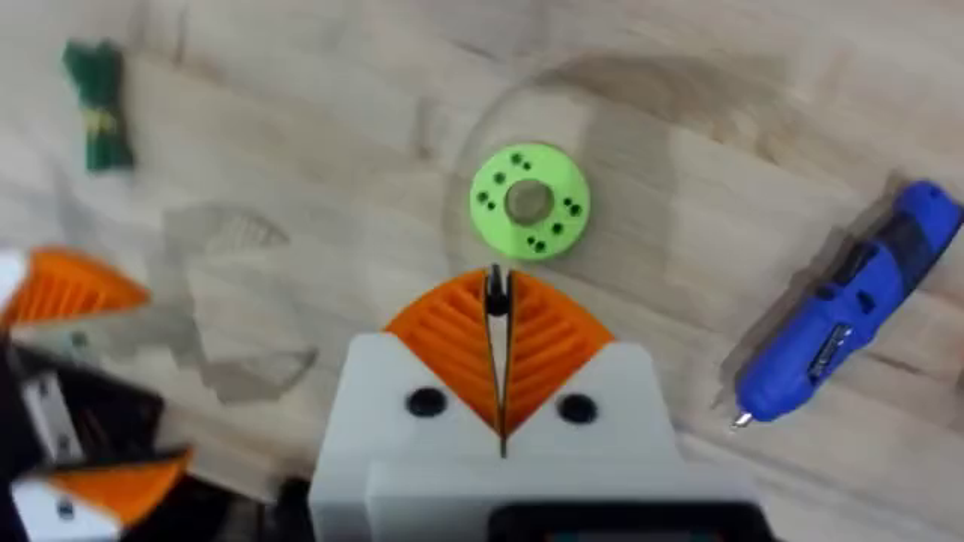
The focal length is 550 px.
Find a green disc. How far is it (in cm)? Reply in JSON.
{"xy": [530, 188], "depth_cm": 42.4}
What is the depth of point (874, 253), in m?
0.389
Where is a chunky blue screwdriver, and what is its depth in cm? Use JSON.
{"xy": [832, 325], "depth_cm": 39.4}
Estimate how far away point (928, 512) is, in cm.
47.0
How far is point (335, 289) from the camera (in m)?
0.457
